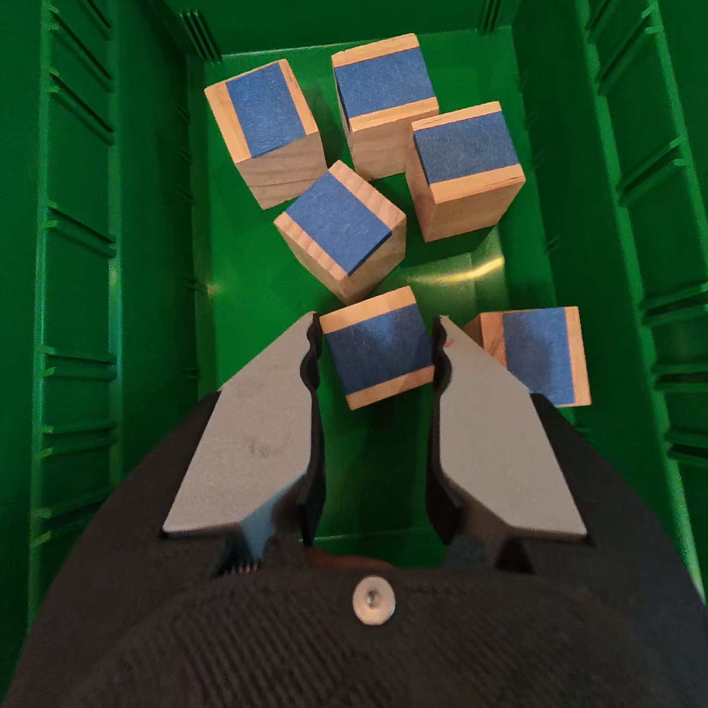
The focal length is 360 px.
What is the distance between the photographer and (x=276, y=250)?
18.9 centimetres

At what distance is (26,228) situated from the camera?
11.3 centimetres

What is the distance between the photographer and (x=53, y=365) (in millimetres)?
116

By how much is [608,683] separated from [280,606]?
0.137 ft

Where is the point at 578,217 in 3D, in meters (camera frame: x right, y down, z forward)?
(0.100, -0.061, 0.151)

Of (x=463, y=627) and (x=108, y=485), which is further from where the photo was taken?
(x=108, y=485)

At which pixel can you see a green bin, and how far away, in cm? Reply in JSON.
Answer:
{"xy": [81, 247], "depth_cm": 12.9}

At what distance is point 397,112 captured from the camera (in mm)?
151

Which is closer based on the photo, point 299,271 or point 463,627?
point 463,627

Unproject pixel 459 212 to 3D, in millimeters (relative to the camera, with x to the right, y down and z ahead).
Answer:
(48, -64, 156)

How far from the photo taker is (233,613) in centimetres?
5.0

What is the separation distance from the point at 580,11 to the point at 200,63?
190mm

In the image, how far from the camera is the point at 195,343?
186 mm

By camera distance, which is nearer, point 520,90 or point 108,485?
point 108,485

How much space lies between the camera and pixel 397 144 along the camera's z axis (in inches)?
6.53

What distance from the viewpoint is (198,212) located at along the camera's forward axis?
0.639 feet

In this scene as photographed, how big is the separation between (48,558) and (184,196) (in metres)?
0.161

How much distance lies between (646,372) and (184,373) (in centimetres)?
19.2
